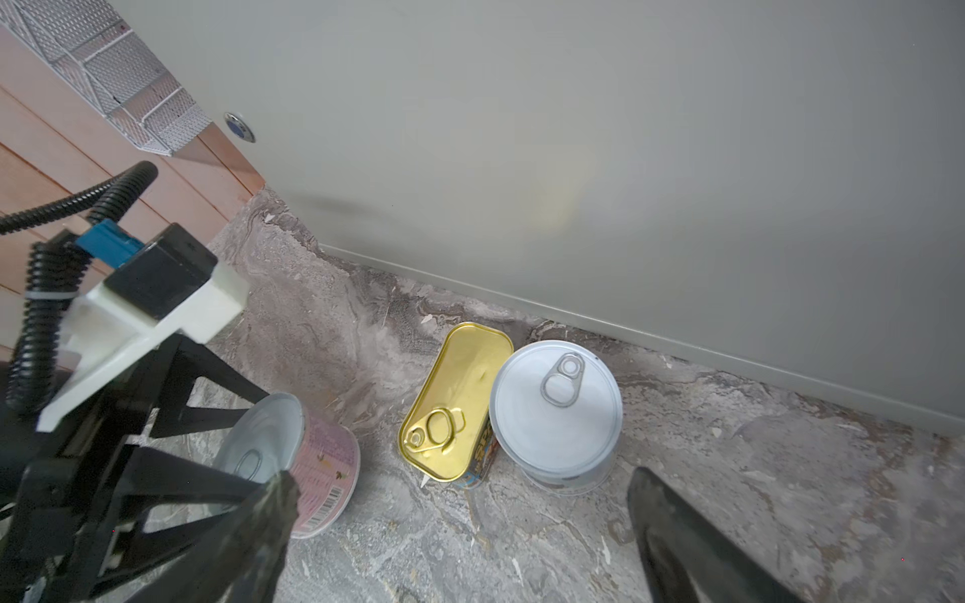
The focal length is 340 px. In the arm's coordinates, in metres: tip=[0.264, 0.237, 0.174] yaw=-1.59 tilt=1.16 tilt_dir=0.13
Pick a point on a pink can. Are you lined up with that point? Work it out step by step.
Pink can: pixel (324, 470)
Where the gripper would land if it went straight down: (540, 535)
Error right in the picture: about -0.128 m
Error up in the picture: about 0.035 m
Picture right, in the arm's axes = (cos(yaw), sin(yaw)) = (cos(-1.59), sin(-1.59)) = (-0.019, -1.000)
Picture up, in the arm's axes = (-sin(yaw), cos(yaw)) = (1.000, -0.019)
Move = error right * picture right + error up * picture up = -0.128 * (-0.019, -1.000) + 0.035 * (1.000, -0.019) = (0.037, 0.127) m
New position = tip + move = (0.264, 0.237) + (0.037, 0.127) = (0.301, 0.364) m
Distance to move = sqrt(0.037^2 + 0.127^2) = 0.132 m
Lined up (within 0.02 m)? 0.132 >= 0.02, so no
